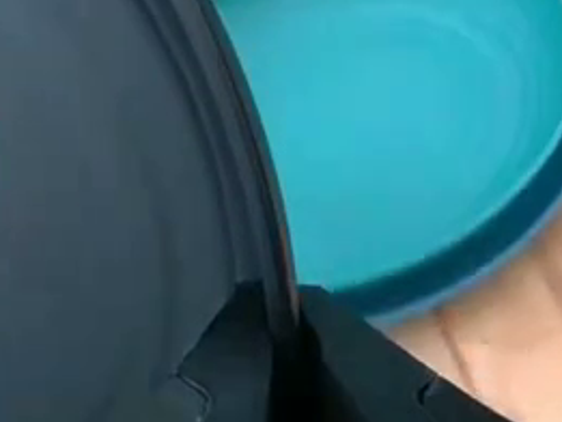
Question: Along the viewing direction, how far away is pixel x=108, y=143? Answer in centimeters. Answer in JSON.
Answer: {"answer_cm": 12.2}

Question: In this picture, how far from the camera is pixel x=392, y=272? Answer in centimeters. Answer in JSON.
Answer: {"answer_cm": 29.6}

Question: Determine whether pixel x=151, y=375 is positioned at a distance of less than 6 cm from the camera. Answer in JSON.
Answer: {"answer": false}

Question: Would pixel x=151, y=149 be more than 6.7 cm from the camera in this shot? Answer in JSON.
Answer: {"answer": true}

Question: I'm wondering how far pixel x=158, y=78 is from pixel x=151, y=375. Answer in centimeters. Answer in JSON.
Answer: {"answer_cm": 5.5}

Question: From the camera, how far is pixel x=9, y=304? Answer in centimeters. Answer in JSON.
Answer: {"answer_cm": 13.7}

